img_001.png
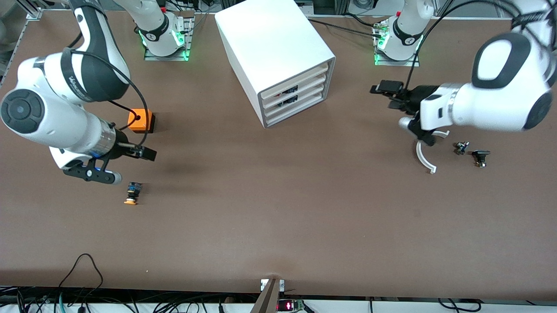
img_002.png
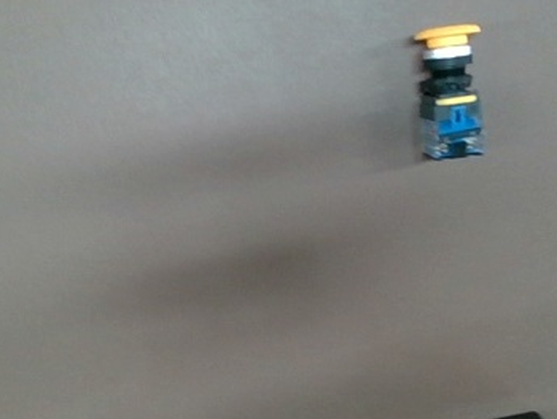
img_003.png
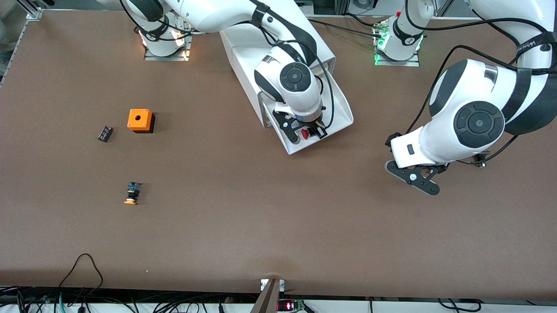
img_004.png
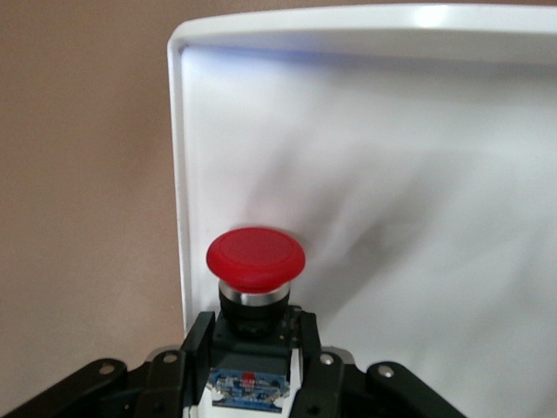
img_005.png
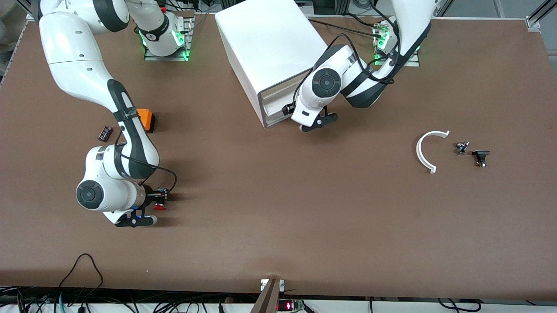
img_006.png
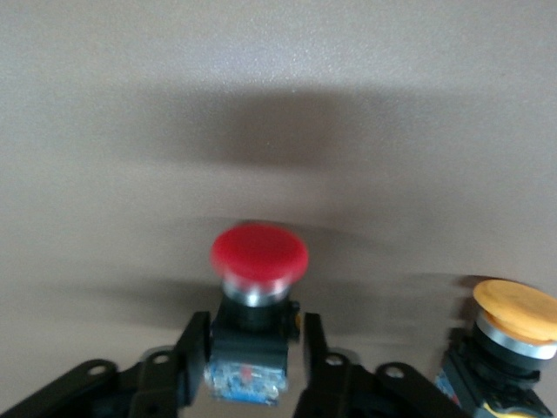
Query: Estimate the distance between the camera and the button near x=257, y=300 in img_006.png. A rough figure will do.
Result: 132 mm or so.
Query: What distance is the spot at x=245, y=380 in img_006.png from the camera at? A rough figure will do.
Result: The camera is 147 mm from the spot at x=245, y=380 in img_006.png.
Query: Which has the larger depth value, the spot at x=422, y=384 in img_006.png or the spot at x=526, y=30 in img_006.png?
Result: The spot at x=526, y=30 in img_006.png is the farther one.
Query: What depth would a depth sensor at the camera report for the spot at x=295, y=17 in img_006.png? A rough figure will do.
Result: I'd say 132 mm.
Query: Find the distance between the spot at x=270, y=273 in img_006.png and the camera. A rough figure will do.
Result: 128 mm from the camera.
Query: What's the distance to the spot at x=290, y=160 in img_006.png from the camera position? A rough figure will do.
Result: Close to 149 mm.
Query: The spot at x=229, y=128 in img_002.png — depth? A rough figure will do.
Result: It's about 414 mm away.
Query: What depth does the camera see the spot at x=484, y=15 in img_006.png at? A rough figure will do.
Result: I'd estimate 128 mm.
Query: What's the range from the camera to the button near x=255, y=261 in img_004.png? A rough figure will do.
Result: I'd estimate 133 mm.
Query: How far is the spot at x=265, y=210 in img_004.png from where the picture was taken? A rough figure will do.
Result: 153 mm, roughly.
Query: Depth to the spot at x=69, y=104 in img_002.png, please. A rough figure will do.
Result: 406 mm, roughly.
